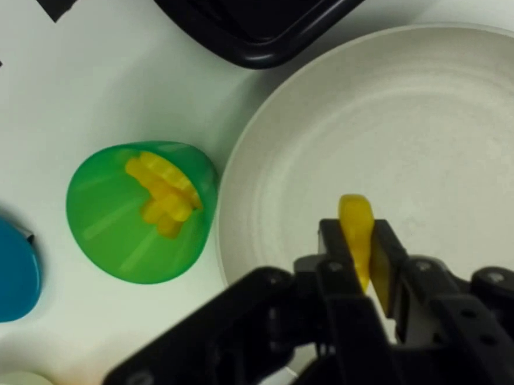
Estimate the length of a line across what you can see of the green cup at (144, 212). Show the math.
Actual size ≈ 7.9 cm
Edges: (66, 212), (213, 212)
Size in the image = 213 - 66 = 147 px
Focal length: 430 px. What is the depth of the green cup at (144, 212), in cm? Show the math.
Distance from the camera = focal length · actual size / size in the image = 430 · 7.9 / 147 = 23.1 cm
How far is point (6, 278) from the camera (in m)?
0.33
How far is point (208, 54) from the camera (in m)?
0.28
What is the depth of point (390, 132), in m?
0.27
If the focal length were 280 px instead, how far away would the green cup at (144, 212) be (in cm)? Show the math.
Distance from the camera = focal length · actual size / size in the image = 280 · 7.9 / 147 = 15.0 cm
